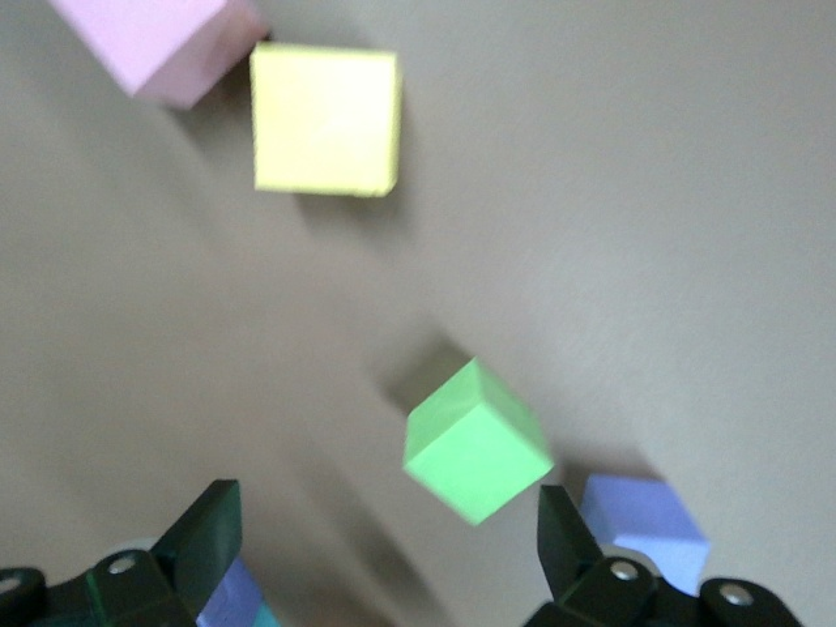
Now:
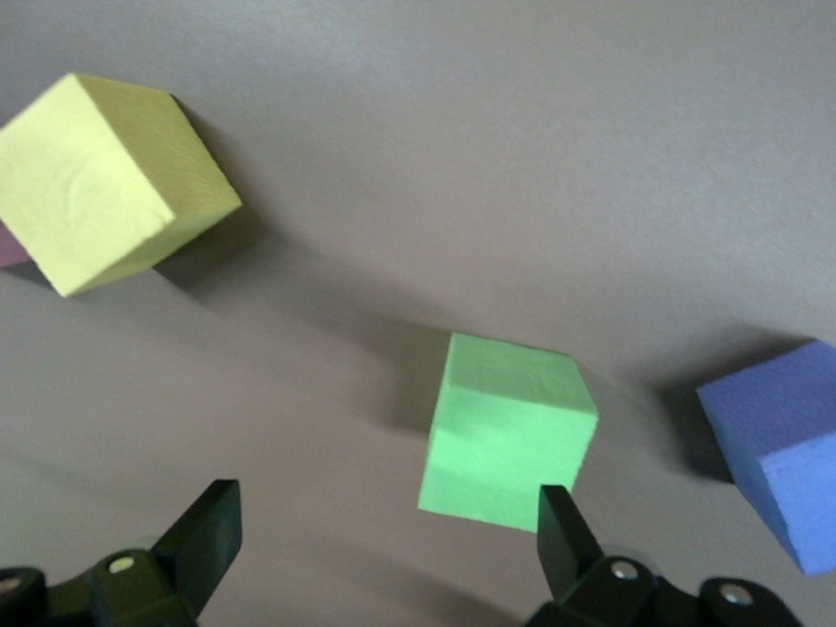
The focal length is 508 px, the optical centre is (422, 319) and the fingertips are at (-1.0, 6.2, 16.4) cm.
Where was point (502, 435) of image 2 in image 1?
[489, 447]
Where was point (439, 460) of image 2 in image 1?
[442, 440]
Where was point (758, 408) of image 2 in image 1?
[624, 506]
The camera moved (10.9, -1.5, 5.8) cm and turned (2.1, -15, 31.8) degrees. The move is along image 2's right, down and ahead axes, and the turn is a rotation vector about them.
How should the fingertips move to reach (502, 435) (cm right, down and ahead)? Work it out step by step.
Same point in image 1: (489, 447)
Lens distortion: small
Without the rotation = (489, 447) rotated by (-2.1, 15, -31.8) degrees = (698, 380)
Disparity in x = 698 − 502 = 196 px
Pixels from centre = 698 − 422 = 276 px
Depth = (focal length × move right − pixels from centre × move ahead) / disparity = (508 × 10.9 − 276 × 5.8) / 196 = (5537.2 − 1600.8) / 196 = 3936.4 / 196 = 20.1 cm
Right of the camera = (x − centre x) × depth / focal length = (502 − 422) × 20.1 / 508 = 3.2 cm
Down from the camera = (y − centre y) × depth / focal length = (435 − 319) × 20.1 / 508 = 4.6 cm
Offset = (right, down, depth) − fingertips = (3.2, 4.6, 20.1) − (-1.0, 6.2, 16.4) = (4.2, -1.6, 3.7) cm
Between the fingers? no
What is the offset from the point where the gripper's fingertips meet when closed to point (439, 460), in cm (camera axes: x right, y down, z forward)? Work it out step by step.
Same point in image 1: (442, 440)
Lens distortion: small
Without the rotation = (442, 440) rotated by (-2.1, 15, -31.8) degrees = (646, 398)
Disparity in x = 646 − 439 = 207 px
Pixels from centre = 646 − 422 = 224 px
Depth = (focal length × move right − pixels from centre × move ahead) / disparity = (508 × 10.9 − 224 × 5.8) / 207 = (5537.2 − 1299.2) / 207 = 4238 / 207 = 20.5 cm
Right of the camera = (x − centre x) × depth / focal length = (439 − 422) × 20.5 / 508 = 0.7 cm
Down from the camera = (y − centre y) × depth / focal length = (460 − 319) × 20.5 / 508 = 5.7 cm
Offset = (right, down, depth) − fingertips = (0.7, 5.7, 20.5) − (-1.0, 6.2, 16.4) = (1.7, -0.5, 4.1) cm
Between the fingers? no
